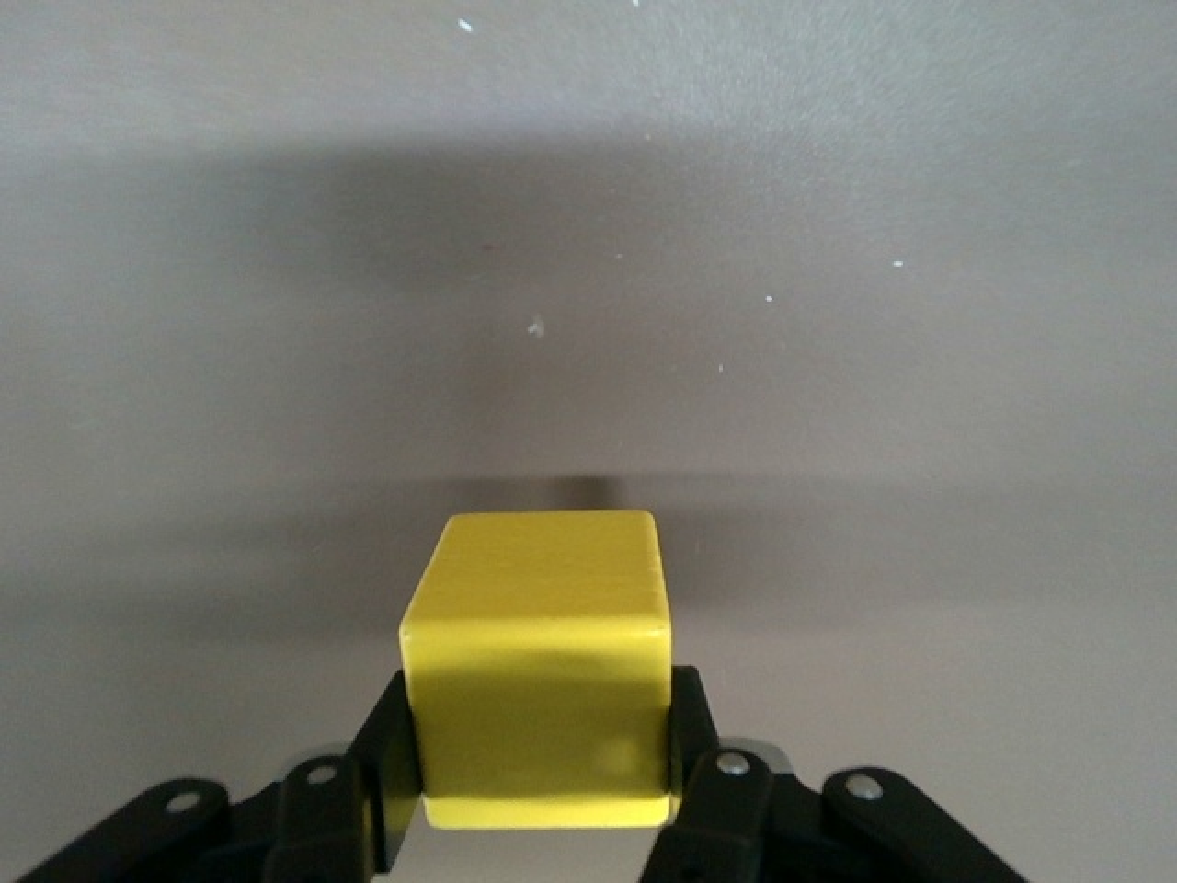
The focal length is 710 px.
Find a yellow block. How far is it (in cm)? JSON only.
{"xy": [537, 620], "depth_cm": 13.4}
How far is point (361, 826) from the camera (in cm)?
9.6
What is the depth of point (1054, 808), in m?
0.243
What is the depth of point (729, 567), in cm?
21.0
